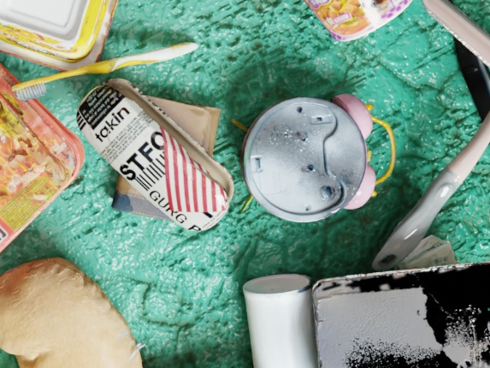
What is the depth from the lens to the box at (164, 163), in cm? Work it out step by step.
Edge pixels: (76, 119), (218, 119)
Real size across the line of sight ≈ 13.0 cm
Size in the image = 218 - 76 = 142 px
Focal length ≈ 780 px
Distance = focal length * real size / size in the image = 780 * 13.0 / 142 = 71.4 cm
